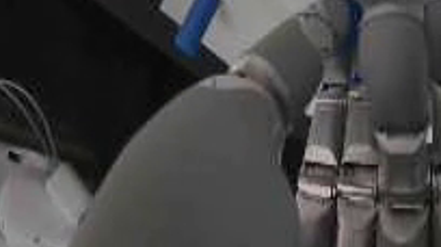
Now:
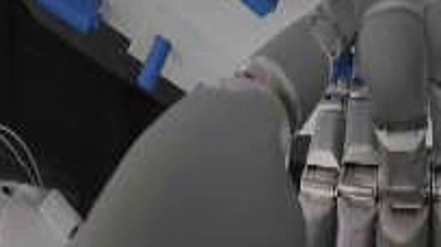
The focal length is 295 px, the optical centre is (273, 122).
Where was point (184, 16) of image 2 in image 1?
out of view
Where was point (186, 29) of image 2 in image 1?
out of view
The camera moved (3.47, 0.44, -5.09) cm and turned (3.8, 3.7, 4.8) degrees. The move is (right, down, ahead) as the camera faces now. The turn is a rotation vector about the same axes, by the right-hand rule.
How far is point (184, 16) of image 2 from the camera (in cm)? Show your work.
Match in image 1: out of view, so can't triangulate
Depth ~ 21.1 cm
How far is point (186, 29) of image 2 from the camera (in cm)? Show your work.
Match in image 1: out of view, so can't triangulate
Depth ~ 22.4 cm
